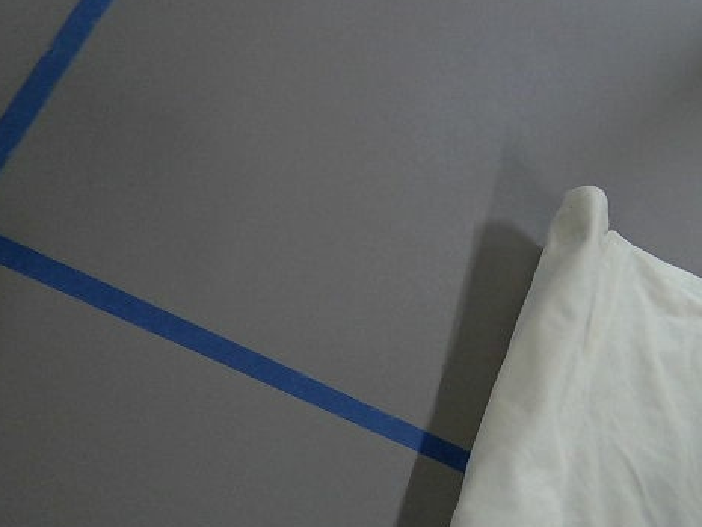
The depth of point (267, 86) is 32.0 cm.
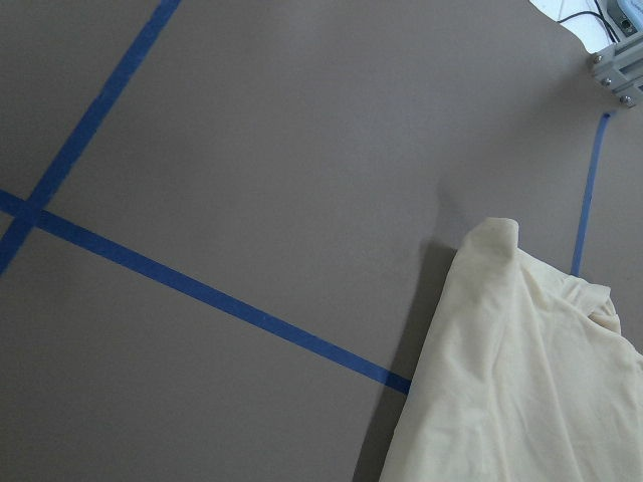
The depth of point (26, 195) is 24.7 cm.
